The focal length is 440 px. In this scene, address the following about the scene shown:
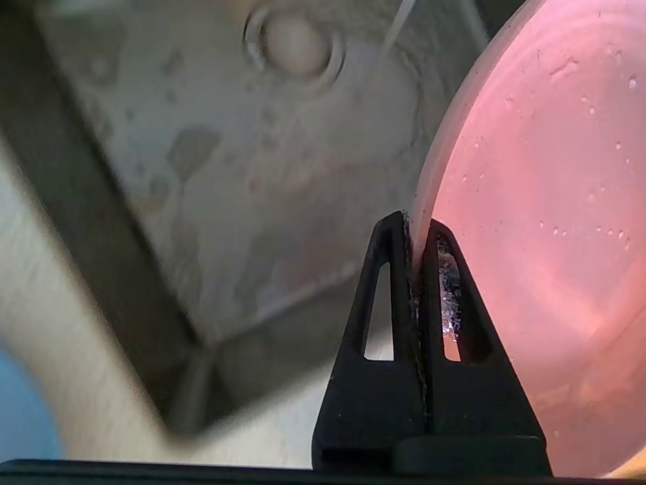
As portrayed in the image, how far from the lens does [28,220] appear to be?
0.26 metres

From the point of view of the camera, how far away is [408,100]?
0.55 metres

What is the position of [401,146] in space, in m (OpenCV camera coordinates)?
(0.100, -0.121, 0.546)

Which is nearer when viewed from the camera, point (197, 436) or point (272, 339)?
point (197, 436)

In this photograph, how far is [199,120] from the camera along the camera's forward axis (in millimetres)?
492

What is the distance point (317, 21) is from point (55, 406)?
1.530ft

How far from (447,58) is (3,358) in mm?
553

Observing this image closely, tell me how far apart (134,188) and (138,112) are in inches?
3.15

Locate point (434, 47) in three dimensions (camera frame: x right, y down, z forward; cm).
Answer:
(14.6, -25.4, 56.0)

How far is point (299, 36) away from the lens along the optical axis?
20.49 inches

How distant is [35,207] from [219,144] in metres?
0.25

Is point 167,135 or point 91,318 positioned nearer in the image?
point 91,318

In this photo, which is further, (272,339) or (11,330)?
(272,339)

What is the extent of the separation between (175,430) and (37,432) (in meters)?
0.07

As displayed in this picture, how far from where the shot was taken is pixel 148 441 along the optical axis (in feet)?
0.92

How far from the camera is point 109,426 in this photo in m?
0.27

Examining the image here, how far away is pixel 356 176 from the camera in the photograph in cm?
53.0

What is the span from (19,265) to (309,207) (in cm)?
30.3

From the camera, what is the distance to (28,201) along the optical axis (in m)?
0.27

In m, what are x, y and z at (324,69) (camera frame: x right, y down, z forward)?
(0.003, -0.207, 0.526)

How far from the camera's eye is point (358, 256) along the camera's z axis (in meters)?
0.53
